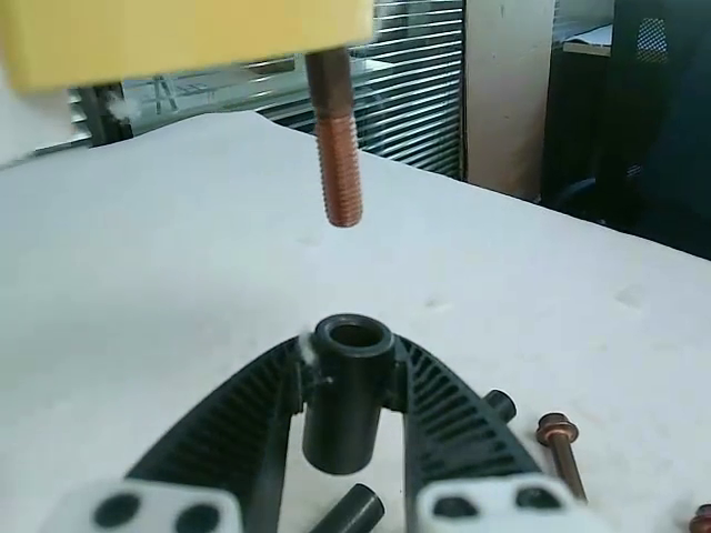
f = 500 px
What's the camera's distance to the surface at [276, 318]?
40.3 centimetres
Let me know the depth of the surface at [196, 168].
67.7 centimetres
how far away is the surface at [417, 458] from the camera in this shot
8.8 centimetres
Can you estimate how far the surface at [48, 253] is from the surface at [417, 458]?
51.3 centimetres
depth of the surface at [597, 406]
30.8 centimetres
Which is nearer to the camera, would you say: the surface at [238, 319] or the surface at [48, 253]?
The surface at [238, 319]
